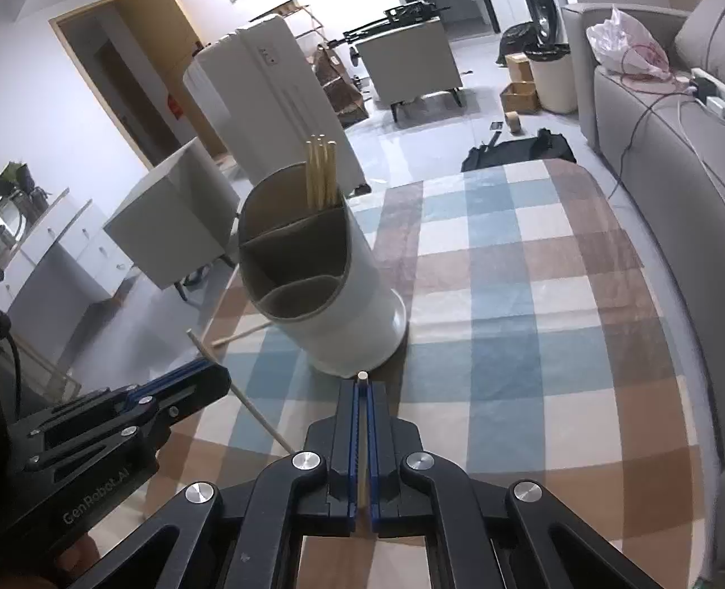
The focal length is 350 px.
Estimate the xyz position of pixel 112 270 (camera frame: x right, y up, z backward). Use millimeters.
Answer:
(-1409, 144, -1582)

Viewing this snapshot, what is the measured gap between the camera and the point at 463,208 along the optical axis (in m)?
0.441

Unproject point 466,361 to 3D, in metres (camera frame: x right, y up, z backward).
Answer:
(0.094, -0.060, -0.300)

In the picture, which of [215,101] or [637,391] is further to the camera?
[215,101]

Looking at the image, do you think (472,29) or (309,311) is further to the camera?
(472,29)

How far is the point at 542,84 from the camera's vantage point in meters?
1.106

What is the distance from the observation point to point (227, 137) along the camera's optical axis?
3.572 feet

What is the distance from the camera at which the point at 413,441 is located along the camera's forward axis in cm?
9.1

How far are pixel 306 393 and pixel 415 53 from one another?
1599 millimetres

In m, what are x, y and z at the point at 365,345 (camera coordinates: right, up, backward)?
(0.003, -0.045, -0.305)

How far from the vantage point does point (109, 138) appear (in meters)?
1.877

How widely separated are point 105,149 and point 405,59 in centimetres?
213.2

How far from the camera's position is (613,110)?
2.015 feet

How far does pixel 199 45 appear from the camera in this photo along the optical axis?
191.7 cm

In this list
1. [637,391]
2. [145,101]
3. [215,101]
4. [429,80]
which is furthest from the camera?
[145,101]

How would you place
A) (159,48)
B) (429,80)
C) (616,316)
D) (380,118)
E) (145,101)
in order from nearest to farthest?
(616,316) → (429,80) → (380,118) → (159,48) → (145,101)

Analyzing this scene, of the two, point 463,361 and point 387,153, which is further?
point 387,153

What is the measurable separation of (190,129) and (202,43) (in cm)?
116.8

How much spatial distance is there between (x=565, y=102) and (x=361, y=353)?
1441 millimetres

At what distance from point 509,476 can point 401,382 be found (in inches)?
5.21

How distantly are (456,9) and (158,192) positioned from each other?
4423 mm

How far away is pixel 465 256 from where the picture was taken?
383 mm

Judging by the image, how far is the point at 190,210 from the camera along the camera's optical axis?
1.024 metres
